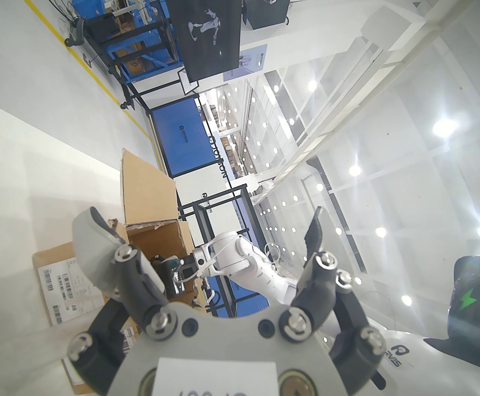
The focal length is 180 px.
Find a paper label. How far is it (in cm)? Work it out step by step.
Position in the image: (70, 296)
Opposite edges: (62, 261), (79, 316)
Size in pixels = √((79 − 62)² + (316 − 261)²) = 58 px
True size ≈ 8.6 cm
Depth = focal length × true size / size in pixels = 180 × 8.6 / 58 = 26.7 cm
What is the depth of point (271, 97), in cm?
485.7
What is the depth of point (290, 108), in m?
4.893
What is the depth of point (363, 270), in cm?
468.4
